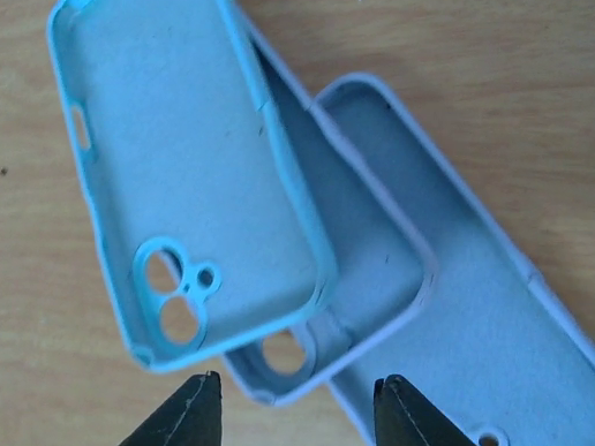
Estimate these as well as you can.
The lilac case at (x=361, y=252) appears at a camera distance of 14 centimetres.
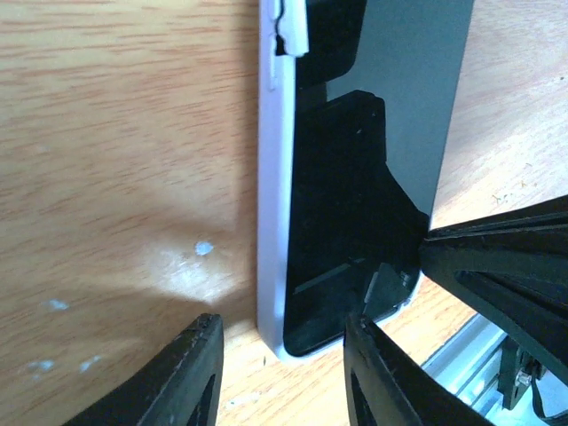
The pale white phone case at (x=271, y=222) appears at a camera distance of 9 centimetres.
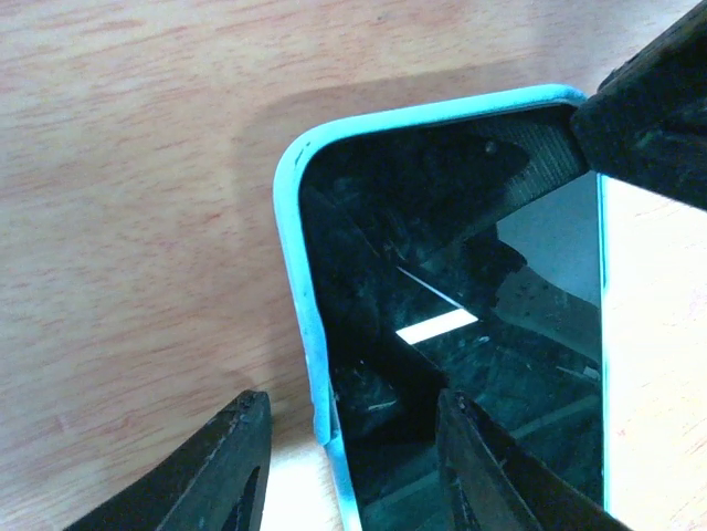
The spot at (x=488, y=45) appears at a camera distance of 10 centimetres.
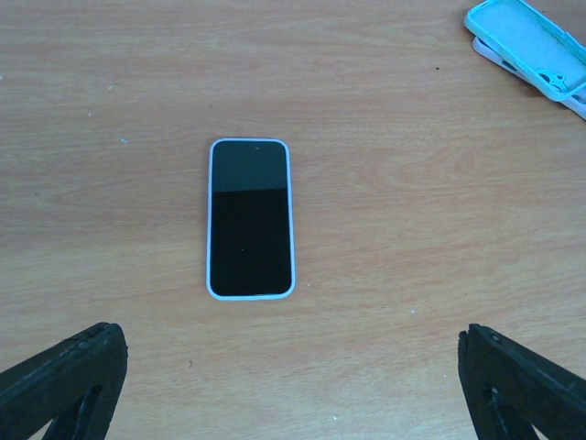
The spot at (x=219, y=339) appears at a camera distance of 30 centimetres.
